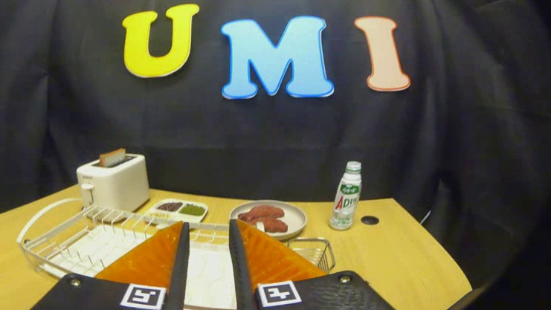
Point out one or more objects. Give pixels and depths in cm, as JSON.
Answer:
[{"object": "basket", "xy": [320, 251], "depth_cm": 49.4}, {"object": "dish rack", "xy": [59, 240], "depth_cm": 34.9}]

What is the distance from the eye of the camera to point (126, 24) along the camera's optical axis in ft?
2.154

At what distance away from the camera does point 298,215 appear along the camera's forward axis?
664 millimetres

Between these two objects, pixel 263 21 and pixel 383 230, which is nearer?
pixel 383 230

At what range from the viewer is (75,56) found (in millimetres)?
681

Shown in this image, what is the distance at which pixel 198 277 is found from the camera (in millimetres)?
364

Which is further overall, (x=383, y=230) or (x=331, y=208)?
(x=331, y=208)

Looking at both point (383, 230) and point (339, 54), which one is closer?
point (383, 230)

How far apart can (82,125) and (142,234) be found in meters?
0.667

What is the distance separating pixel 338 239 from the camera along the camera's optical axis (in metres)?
0.551

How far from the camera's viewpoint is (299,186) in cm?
80.3

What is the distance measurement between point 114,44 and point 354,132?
3.067 feet

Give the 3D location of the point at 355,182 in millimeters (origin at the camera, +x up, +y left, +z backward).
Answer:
(-78, -194, -564)

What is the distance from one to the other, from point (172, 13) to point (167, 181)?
70.2 centimetres

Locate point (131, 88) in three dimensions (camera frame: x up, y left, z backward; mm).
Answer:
(270, 505, -723)

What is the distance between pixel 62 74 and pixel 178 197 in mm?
813

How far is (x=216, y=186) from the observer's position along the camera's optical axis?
811 mm

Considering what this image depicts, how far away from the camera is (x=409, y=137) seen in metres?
0.754
